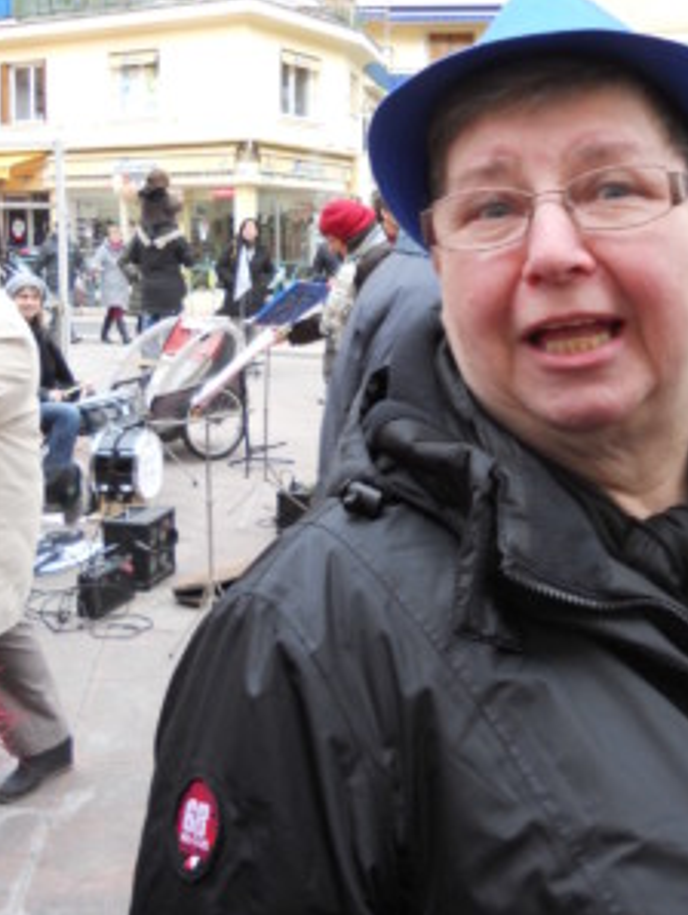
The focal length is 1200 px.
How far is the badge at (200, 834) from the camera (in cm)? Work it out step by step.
Edges: (197, 779), (197, 878)
Real size ≈ 6.1 cm
Size in pixels = 878 - 779 = 99 px
Depth = focal length * real size / size in pixels = 1200 * 6.1 / 99 = 73.9 cm
